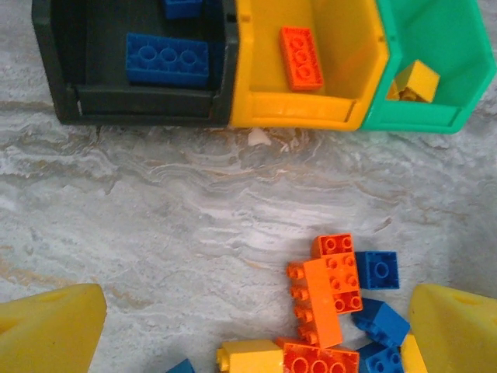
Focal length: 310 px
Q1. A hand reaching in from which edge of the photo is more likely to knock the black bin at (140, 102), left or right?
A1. Left.

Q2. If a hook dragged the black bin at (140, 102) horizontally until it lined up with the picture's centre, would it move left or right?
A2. Right.

